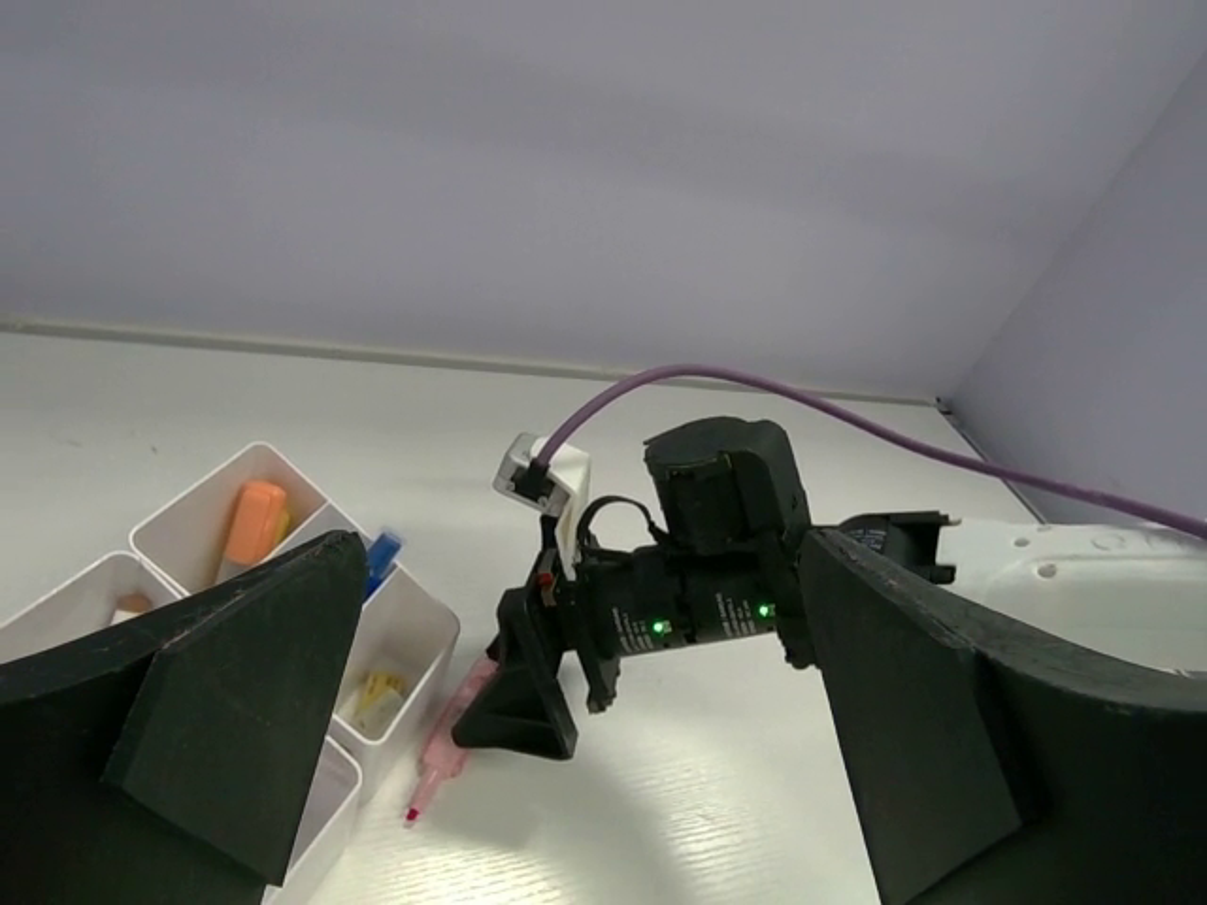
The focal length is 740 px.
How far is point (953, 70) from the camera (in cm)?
71.1
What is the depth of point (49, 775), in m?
0.07
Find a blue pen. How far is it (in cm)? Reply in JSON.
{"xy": [387, 545], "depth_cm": 40.6}
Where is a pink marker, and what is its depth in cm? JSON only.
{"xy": [442, 758], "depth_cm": 43.2}
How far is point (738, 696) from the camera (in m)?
0.54
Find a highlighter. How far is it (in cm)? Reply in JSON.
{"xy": [261, 517], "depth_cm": 38.7}
